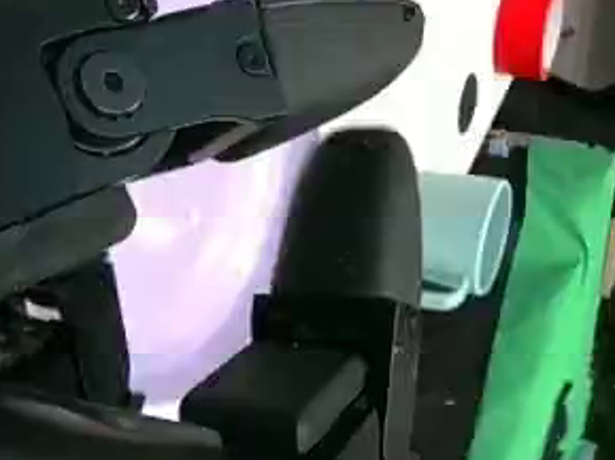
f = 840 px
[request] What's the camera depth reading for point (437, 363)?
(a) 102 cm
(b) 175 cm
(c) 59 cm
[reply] (a)
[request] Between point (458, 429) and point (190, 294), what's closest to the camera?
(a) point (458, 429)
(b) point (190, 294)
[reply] (b)
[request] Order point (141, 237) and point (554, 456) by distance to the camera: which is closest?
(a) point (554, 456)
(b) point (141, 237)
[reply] (b)
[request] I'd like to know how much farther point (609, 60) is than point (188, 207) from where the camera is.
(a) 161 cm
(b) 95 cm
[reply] (a)
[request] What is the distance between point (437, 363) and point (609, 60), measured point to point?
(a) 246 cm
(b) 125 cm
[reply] (b)
